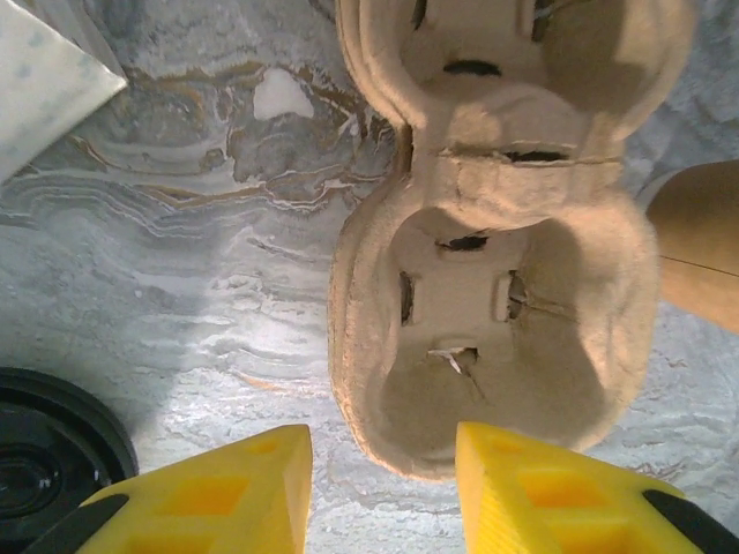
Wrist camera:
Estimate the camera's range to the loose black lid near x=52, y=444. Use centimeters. 15.7
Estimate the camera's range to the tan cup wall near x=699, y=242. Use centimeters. 17.2
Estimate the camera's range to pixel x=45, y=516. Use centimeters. 16.4
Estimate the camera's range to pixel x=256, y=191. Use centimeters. 17.0
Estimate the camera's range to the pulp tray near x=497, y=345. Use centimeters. 19.0
